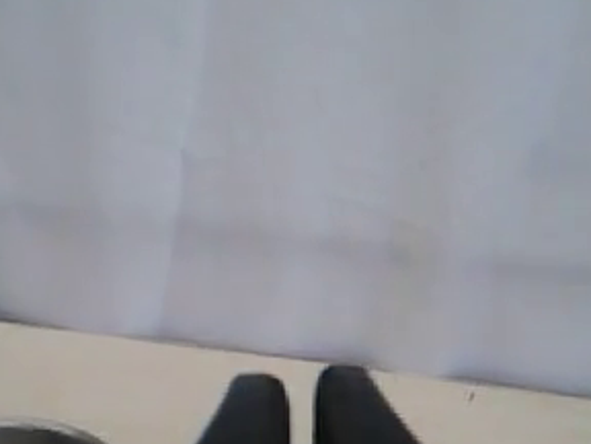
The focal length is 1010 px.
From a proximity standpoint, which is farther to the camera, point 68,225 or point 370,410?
point 68,225

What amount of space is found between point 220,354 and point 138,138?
8.29 inches

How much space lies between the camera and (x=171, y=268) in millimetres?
883

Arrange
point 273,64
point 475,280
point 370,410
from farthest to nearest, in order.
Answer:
1. point 475,280
2. point 273,64
3. point 370,410

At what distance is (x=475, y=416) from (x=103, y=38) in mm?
433

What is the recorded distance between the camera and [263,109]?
2.639 ft

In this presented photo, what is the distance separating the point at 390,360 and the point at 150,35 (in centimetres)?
35.3

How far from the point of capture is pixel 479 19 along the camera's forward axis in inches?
29.63

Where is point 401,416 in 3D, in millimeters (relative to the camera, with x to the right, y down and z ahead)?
(87, 160, 841)

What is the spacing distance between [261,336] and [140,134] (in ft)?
0.704

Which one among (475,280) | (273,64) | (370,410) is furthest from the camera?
(475,280)

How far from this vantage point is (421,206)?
2.720 feet

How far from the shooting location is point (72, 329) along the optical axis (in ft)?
3.015

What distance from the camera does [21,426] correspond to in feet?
2.284

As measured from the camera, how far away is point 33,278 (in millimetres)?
903

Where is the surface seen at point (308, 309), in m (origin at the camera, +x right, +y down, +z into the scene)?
(0.012, 0.076, 0.887)

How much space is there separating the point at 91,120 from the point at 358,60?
22.5 cm

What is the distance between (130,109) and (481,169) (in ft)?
0.939

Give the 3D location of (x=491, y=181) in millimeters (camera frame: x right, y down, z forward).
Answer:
(156, -32, 813)

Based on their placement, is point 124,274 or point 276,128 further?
point 124,274

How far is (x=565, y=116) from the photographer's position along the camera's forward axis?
0.781 meters

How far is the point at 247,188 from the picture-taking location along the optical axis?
2.751 feet

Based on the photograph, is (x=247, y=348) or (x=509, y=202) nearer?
(x=509, y=202)
